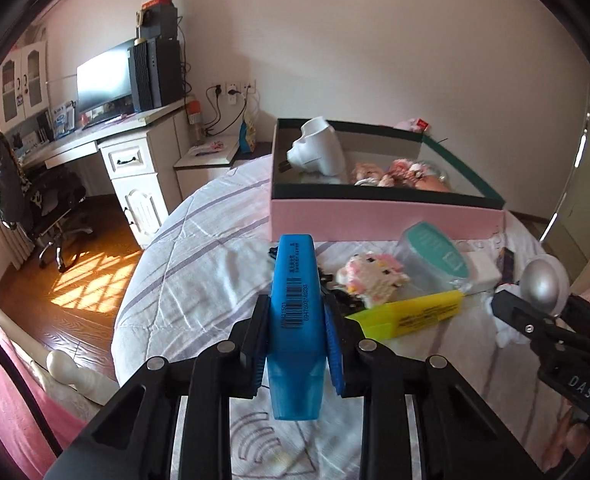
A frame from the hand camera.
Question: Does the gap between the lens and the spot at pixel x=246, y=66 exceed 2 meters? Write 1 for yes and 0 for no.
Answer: 0

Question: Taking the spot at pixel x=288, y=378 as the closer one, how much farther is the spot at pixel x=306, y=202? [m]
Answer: 0.104

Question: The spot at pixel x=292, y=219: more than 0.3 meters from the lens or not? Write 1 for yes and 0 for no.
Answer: 0

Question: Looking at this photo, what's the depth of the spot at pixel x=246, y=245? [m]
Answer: 0.202

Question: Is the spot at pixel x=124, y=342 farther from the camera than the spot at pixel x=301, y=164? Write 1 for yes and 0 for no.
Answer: 0

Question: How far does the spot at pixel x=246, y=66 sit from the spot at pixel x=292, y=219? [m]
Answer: 1.232

